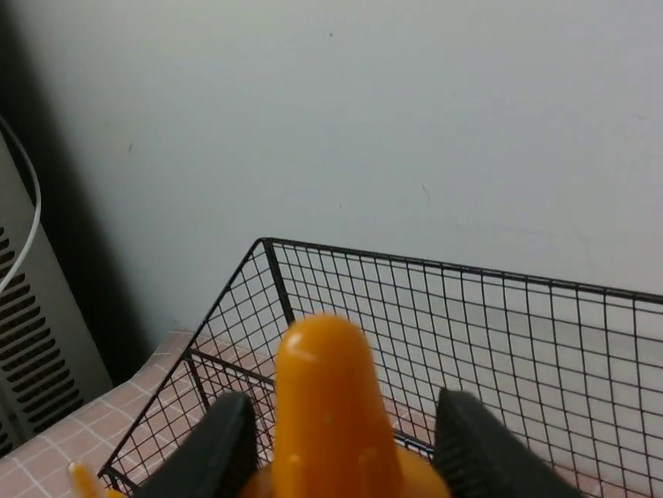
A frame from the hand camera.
Input: hey which is further back, point (388, 142) or point (20, 126)
Output: Point (20, 126), it's more distant.
Input: Point (313, 292) — depth (inches)? Roughly is fine.
Output: The camera is 28 inches from point (313, 292).
Input: What's the range from the camera to point (162, 491) (inches)? Roughly is fine.
Output: That's 3 inches.
